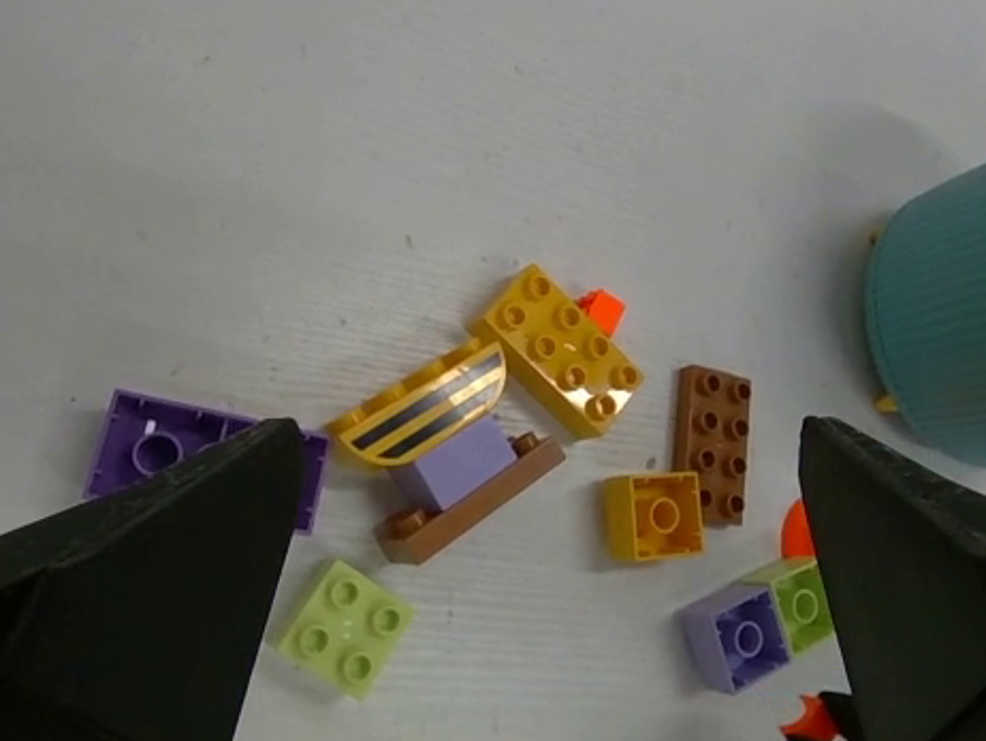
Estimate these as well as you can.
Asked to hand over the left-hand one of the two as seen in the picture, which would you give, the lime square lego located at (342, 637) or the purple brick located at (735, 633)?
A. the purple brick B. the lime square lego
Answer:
B
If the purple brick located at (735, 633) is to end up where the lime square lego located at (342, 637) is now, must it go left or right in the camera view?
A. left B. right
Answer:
A
